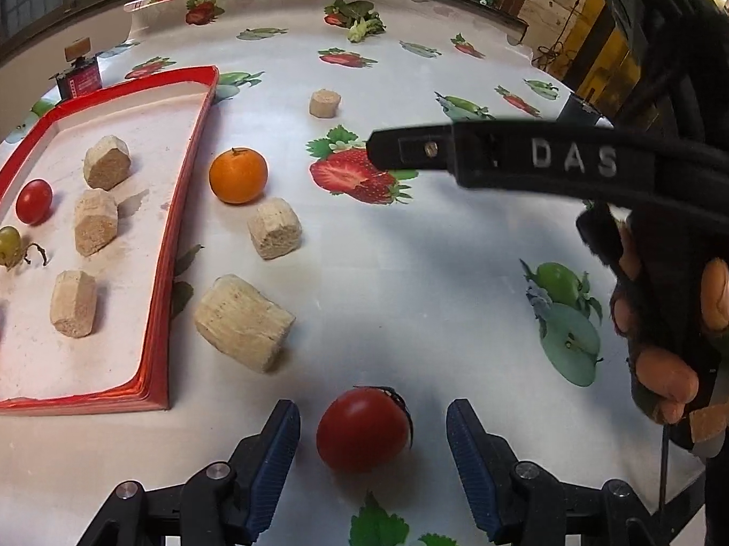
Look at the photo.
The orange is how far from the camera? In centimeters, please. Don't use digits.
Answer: Sixteen centimetres.
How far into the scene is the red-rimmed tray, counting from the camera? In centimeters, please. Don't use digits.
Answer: Fourteen centimetres.
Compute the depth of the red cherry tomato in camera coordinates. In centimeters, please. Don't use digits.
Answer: Eleven centimetres.
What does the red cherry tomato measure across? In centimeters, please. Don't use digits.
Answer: Four centimetres.
